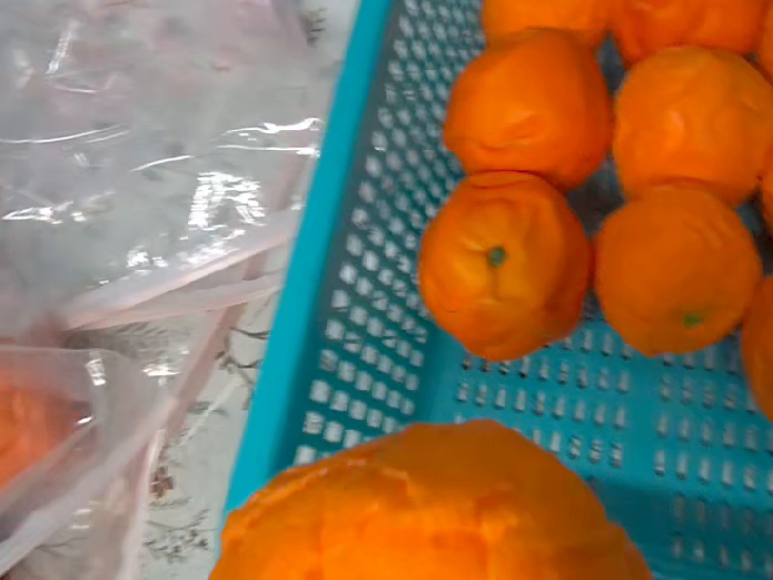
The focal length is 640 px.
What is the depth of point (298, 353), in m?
0.214
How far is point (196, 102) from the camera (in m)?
0.393
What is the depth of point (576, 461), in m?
0.284
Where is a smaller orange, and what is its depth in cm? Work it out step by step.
Position in the image: (675, 248)
Edge pixels: (634, 200), (715, 341)
Size in the image = sqrt((715 - 634)^2 + (341 - 200)^2) = 163 px
Physical size ≈ 6.2 cm
Distance = focal length * physical size / size in the image = 640 * 6.2 / 163 = 24.3 cm
